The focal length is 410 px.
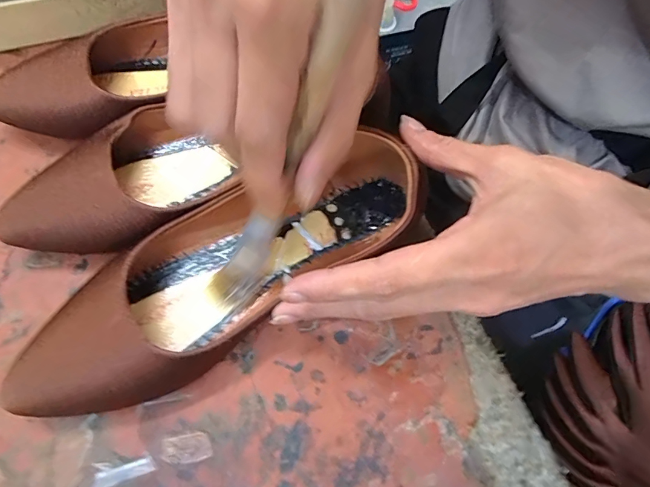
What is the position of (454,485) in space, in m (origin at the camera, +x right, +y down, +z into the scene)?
(0.068, 0.126, 0.217)

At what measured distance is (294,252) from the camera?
261mm

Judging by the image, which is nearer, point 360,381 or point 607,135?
point 360,381

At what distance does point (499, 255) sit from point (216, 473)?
7.05 inches

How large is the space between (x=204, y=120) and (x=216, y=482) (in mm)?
181

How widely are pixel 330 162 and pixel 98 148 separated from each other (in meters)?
0.16

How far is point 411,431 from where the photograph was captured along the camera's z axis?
22.7 centimetres

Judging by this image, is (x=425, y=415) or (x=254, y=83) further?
(x=425, y=415)

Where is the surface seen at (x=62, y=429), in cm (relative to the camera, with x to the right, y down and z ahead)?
(-14.2, 10.0, 22.3)

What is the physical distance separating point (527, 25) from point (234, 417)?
0.33 m

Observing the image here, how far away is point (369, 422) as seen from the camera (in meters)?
0.23

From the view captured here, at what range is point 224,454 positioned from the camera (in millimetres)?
221

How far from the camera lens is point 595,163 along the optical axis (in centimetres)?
33.4

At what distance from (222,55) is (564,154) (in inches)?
11.92

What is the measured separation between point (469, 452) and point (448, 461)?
0.039 ft

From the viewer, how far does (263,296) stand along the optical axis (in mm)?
250

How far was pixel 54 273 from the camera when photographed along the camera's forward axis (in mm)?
258

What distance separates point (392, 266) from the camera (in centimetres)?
17.4

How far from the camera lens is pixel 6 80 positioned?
275 millimetres

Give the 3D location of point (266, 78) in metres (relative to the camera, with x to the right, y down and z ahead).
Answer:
(-0.021, -0.058, 0.146)

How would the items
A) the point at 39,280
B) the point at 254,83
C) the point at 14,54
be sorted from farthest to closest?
1. the point at 14,54
2. the point at 39,280
3. the point at 254,83

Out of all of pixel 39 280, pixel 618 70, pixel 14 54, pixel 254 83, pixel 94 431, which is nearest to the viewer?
pixel 254 83

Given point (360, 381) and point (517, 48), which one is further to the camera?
point (517, 48)
